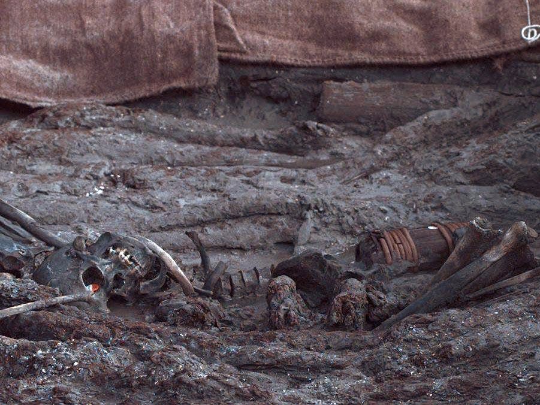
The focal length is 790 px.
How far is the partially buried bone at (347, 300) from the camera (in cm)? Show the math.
Edges: (349, 278), (349, 330)
True size ≈ 20.4 cm
Apparent size = 330 − 278 = 52 px
Depth = focal length × true size / apparent size = 790 × 20.4 / 52 = 309.9 cm
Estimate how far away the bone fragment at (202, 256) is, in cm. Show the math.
Edges: (190, 230), (210, 273)
True size ≈ 22.6 cm
Apparent size = √((210 − 190)² + (273 − 230)²) = 47 px
Depth = focal length × true size / apparent size = 790 × 22.6 / 47 = 379.9 cm
